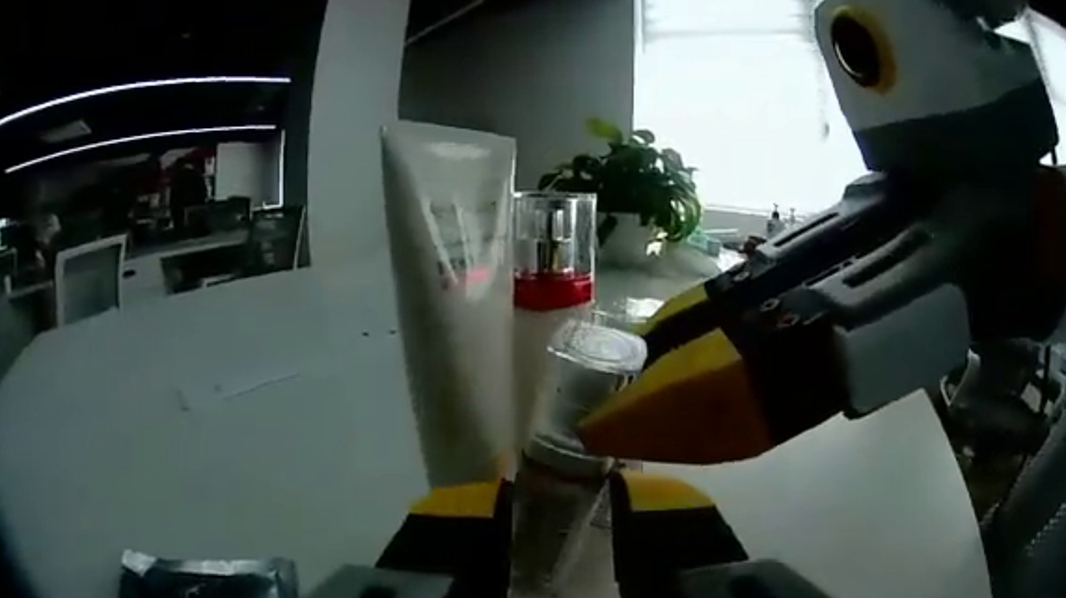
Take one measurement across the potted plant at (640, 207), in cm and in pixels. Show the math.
Actual size ≈ 30.3 cm
Edges: (583, 154), (676, 240)
Size in pixels = √((676 - 583)² + (240 - 154)²) = 127 px
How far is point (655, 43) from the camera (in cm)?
216.9
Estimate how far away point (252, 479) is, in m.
0.172
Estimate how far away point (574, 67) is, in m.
2.441
